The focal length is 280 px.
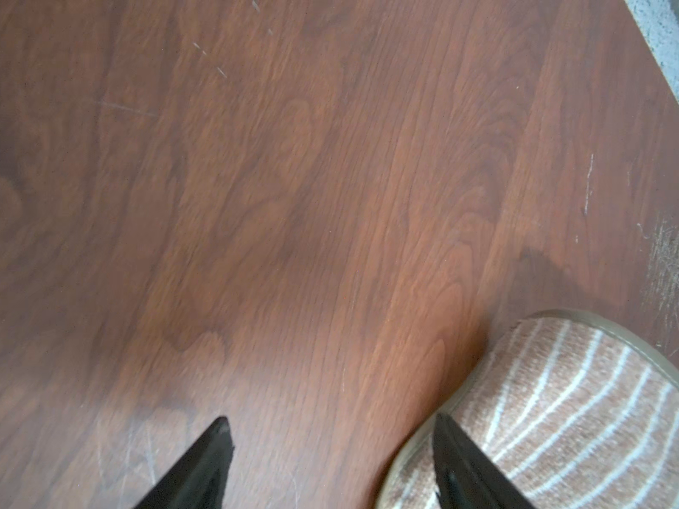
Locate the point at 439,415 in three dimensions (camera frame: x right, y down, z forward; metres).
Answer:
(0.033, 0.050, 0.093)

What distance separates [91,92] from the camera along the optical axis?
10.7 cm

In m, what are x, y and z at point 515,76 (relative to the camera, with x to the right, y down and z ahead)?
(0.130, -0.122, 0.213)

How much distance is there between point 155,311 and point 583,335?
0.782 feet

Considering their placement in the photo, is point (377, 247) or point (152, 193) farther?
point (377, 247)

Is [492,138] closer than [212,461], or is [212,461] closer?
[212,461]

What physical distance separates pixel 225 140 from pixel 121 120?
0.038m

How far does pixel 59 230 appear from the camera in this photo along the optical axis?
104 mm

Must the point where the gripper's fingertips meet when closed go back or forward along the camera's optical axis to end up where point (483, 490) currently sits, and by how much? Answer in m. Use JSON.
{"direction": "back", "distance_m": 0.032}

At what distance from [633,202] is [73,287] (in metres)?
0.444

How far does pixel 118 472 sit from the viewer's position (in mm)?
112

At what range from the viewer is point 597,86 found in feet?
0.858

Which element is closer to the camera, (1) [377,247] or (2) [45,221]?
(2) [45,221]

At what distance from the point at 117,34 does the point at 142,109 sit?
0.087ft

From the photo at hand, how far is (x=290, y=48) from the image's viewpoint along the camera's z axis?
0.459 feet

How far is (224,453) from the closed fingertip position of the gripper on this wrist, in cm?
3.6

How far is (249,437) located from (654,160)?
0.455 m

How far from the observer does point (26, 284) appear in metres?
0.100

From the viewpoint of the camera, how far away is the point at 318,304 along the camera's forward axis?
14.7cm

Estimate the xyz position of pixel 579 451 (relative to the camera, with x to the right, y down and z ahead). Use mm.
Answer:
(154, 119, 183)

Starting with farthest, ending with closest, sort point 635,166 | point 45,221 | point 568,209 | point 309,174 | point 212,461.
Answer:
point 635,166, point 568,209, point 309,174, point 45,221, point 212,461

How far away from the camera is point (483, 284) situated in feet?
0.657

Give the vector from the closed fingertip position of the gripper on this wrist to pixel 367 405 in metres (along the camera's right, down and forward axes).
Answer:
(0.017, 0.028, 0.066)

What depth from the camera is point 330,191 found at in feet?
0.491

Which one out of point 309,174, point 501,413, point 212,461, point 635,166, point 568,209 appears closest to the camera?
point 212,461

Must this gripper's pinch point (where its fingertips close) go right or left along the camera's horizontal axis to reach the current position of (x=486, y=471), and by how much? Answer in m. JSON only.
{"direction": "right", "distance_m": 0.037}
